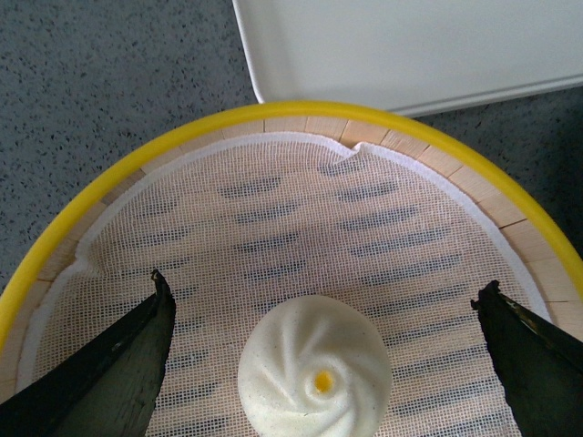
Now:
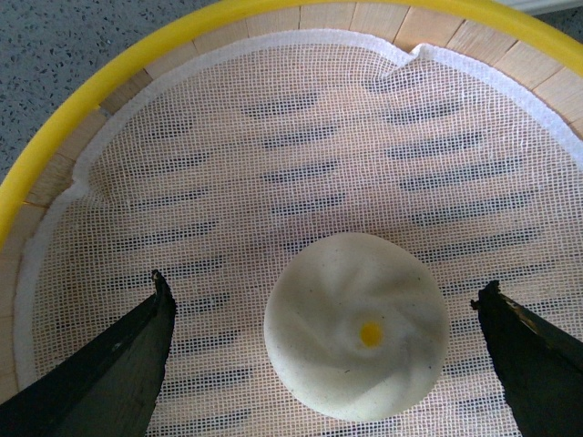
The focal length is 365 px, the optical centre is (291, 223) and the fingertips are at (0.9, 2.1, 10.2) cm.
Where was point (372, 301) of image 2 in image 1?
[324, 353]
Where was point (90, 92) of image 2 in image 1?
[96, 189]
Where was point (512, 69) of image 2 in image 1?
[431, 162]
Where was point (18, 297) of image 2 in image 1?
[22, 361]
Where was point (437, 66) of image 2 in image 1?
[375, 157]
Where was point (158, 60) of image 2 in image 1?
[151, 161]
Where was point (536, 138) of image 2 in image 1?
[455, 213]
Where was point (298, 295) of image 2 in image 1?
[265, 350]
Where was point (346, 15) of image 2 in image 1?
[301, 122]
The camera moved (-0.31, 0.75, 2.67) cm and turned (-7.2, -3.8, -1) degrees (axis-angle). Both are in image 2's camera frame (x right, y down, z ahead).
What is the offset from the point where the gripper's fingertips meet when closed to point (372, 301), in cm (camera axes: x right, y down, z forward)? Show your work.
Match in image 1: (324, 353)
Lens distortion: small
Without the rotation = (324, 353) rotated by (7.2, 3.8, 1) degrees = (345, 305)
Disparity in x = 345 - 372 = -27 px
Pixels from centre = 345 - 291 = 54 px
Depth = (focal length × move right - pixels from centre × move ahead) / disparity = (365 × (-0.31) - 54 × 2.67) / (-27) = (-113.15 - 144.18) / (-27) = -257.33 / (-27) = 9.5 cm
Right of the camera = (x - centre x) × depth / focal length = (372 - 291) × 9.5 / 365 = 2.1 cm
Down from the camera = (y - centre y) × depth / focal length = (301 - 223) × 9.5 / 365 = 2.0 cm
Offset = (right, down, depth) - fingertips = (2.1, 2.0, 9.5) - (0.9, 2.1, 10.2) = (1.2, -0.1, -0.7) cm
Between the fingers? yes
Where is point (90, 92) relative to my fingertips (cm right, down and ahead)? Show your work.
Match in image 1: (96, 189)
Lens distortion: small
Without the rotation = (96, 189) rotated by (7.2, 3.8, 1) degrees = (124, 141)
Disparity in y = 141 - 92 = 49 px
Pixels from centre = 141 - 223 = -82 px
Depth = (focal length × move down - pixels from centre × move ahead) / disparity = (365 × 0.75 - (-82) × 2.67) / 49 = (273.75 - (-218.94)) / 49 = 492.69 / 49 = 10.1 cm
Right of the camera = (x - centre x) × depth / focal length = (90 - 291) × 10.1 / 365 = -5.6 cm
Down from the camera = (y - centre y) × depth / focal length = (92 - 223) × 10.1 / 365 = -3.6 cm
Offset = (right, down, depth) - fingertips = (-5.6, -3.6, 10.1) - (0.9, 2.1, 10.2) = (-6.5, -5.7, -0.1) cm
Between the fingers? no
